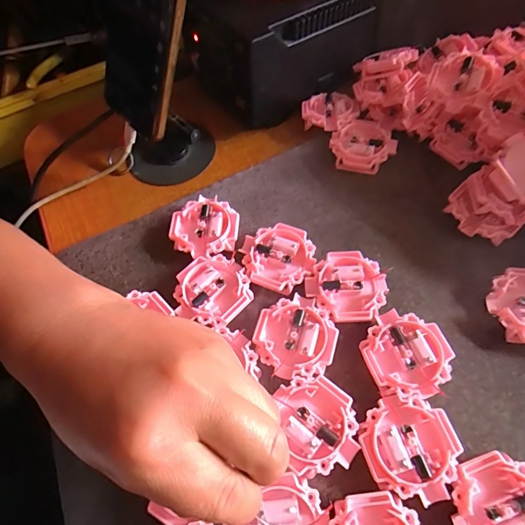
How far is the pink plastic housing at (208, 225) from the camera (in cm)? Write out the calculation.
Edges: (169, 227), (239, 227)
True size ≈ 5.5 cm
Apparent size = 239 - 169 = 70 px
Focal length ≈ 370 px
Distance from the camera = focal length × true size / apparent size = 370 × 5.5 / 70 = 29.1 cm
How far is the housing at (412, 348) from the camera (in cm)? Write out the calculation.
Edges: (361, 353), (454, 354)
True size ≈ 6.0 cm
Apparent size = √((454 - 361)² + (354 - 353)²) = 93 px
Distance from the camera = focal length × true size / apparent size = 370 × 6.0 / 93 = 23.9 cm
